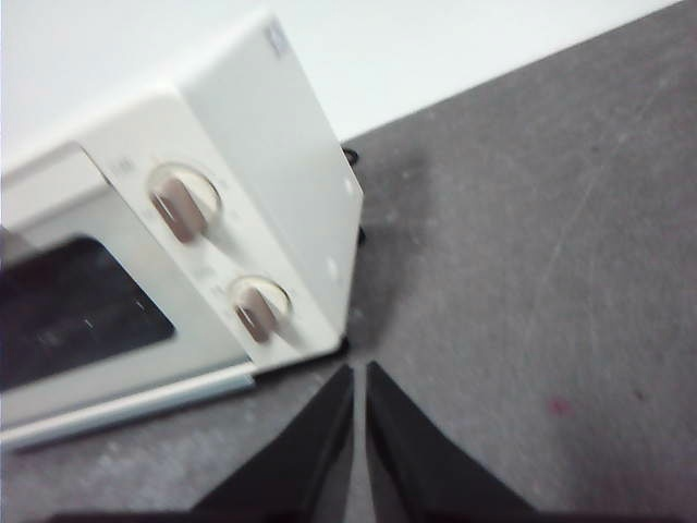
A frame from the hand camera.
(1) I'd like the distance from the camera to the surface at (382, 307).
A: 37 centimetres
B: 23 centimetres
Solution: A: 37 centimetres
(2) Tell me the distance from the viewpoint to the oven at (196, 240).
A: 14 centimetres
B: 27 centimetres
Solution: B: 27 centimetres
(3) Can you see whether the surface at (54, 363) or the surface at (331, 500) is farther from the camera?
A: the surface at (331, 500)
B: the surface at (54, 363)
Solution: B: the surface at (54, 363)
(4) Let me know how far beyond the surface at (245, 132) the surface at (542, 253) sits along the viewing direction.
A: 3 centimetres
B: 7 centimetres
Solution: B: 7 centimetres
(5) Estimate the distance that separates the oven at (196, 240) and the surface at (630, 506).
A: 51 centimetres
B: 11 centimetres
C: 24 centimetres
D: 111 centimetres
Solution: C: 24 centimetres
